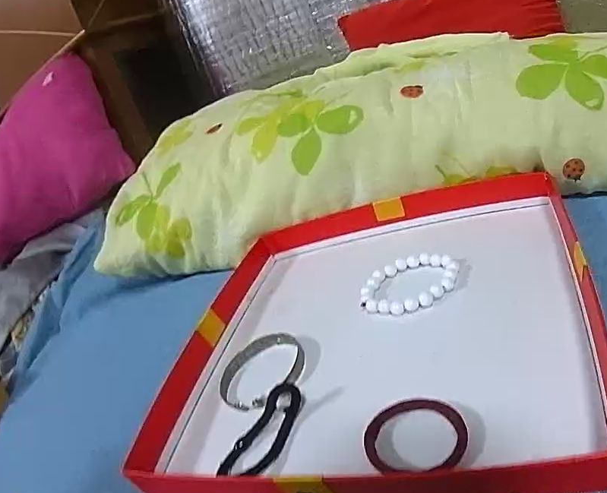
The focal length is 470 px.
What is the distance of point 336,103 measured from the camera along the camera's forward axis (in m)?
0.410

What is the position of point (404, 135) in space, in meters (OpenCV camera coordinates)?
(0.077, -0.093, 0.370)

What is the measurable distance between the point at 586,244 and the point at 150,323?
0.414 m

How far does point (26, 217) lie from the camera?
2.581 feet

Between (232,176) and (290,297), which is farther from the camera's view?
(232,176)

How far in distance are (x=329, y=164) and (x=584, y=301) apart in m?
0.243

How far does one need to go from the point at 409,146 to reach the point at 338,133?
0.063m

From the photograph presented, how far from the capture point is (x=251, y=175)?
17.40 inches

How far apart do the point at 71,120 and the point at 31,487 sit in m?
0.710

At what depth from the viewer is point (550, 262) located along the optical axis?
0.276m

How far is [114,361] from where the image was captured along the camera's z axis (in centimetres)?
44.3

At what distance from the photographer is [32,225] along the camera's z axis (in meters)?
0.794

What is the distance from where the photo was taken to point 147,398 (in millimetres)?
350

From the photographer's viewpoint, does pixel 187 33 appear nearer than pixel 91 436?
No

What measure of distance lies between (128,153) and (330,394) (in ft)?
2.779

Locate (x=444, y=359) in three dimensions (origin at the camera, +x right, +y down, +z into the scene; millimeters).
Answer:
(76, 61, 240)

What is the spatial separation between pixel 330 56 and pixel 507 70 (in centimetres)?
69.8

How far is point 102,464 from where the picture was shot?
305 millimetres

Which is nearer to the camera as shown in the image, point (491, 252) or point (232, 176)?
point (491, 252)

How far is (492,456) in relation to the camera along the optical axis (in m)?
0.177

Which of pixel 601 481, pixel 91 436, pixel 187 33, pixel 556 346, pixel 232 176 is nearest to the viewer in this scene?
pixel 601 481

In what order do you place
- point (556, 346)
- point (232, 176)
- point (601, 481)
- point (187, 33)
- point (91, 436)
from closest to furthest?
point (601, 481) → point (556, 346) → point (91, 436) → point (232, 176) → point (187, 33)

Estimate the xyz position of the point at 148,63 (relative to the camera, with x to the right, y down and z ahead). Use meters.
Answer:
(-0.391, -0.467, 1.051)
